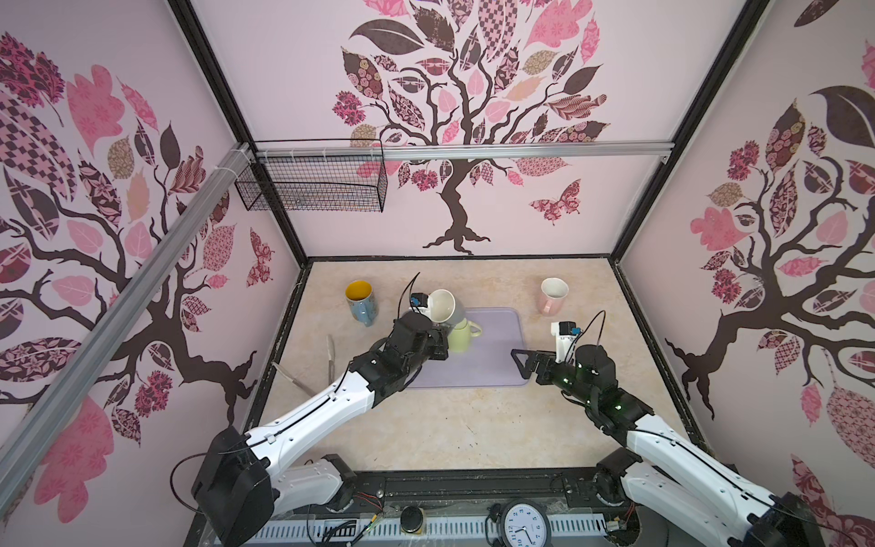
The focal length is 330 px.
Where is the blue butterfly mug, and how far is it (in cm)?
(362, 303), 98.4 cm
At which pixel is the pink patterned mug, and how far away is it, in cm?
(550, 299), 98.7 cm
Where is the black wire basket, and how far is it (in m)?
(318, 175), 0.964 m
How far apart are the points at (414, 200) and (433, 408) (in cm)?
65.9
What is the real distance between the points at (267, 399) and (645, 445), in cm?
90.2
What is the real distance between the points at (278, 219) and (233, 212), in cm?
23.5
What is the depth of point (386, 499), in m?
0.761
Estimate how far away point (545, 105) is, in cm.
86.5
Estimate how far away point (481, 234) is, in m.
1.220
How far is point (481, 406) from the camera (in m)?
0.893
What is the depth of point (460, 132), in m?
0.923
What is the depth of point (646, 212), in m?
1.087
